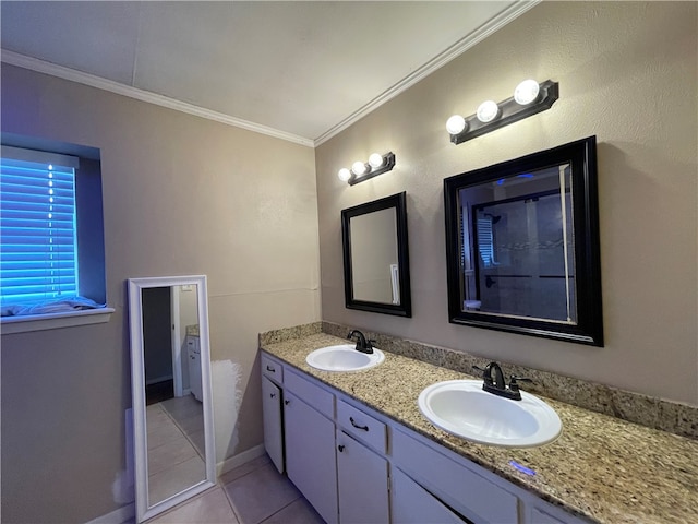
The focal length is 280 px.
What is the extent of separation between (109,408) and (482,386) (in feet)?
6.51

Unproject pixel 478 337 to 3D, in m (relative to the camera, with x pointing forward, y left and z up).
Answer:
(1.41, -0.65, -0.38)

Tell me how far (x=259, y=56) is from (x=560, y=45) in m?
1.36

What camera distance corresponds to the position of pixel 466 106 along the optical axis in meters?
1.42

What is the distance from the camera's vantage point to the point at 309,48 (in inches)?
55.3

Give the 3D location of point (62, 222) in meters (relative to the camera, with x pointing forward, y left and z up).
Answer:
(1.66, 1.70, 0.24)

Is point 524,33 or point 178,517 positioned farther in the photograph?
point 178,517

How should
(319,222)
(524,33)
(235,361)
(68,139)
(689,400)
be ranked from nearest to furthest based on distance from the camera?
(689,400) < (524,33) < (68,139) < (235,361) < (319,222)

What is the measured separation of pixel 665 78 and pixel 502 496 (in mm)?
1413

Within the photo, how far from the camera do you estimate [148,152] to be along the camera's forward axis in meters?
1.71

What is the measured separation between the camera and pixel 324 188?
2.37m

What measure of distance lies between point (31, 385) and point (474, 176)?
2431 mm

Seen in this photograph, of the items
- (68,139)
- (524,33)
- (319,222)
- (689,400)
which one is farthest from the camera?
(319,222)

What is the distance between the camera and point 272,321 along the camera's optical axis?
7.13 ft

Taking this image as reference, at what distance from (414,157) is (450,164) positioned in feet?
0.82

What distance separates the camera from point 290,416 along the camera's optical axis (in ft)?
5.68

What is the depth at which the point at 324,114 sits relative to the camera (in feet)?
6.61

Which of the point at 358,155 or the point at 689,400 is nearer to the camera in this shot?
the point at 689,400

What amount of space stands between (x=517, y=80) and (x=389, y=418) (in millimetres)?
1556

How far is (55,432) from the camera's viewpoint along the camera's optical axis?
4.68 feet

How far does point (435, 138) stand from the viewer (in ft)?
5.11

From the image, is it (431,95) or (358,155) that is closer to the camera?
(431,95)

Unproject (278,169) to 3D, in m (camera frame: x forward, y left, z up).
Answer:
(2.24, 0.57, 0.74)
